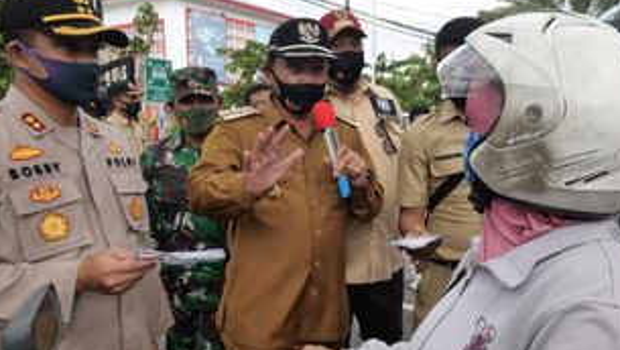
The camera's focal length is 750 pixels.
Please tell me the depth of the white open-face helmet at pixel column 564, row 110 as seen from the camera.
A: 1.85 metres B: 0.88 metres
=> B
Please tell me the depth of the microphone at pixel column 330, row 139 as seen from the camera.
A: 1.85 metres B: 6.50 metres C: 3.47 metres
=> A
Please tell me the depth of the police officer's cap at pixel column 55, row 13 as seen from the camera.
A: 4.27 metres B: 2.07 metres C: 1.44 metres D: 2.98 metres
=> C
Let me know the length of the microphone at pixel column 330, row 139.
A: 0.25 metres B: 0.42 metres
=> A
